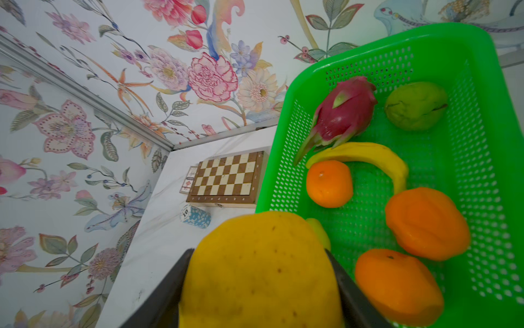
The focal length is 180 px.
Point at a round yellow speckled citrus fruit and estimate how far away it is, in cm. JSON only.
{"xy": [262, 292], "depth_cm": 6.6}
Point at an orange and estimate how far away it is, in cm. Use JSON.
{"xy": [328, 180], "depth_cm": 28.4}
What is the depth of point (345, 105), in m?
0.299
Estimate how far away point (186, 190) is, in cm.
56.1
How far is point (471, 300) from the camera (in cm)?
18.0
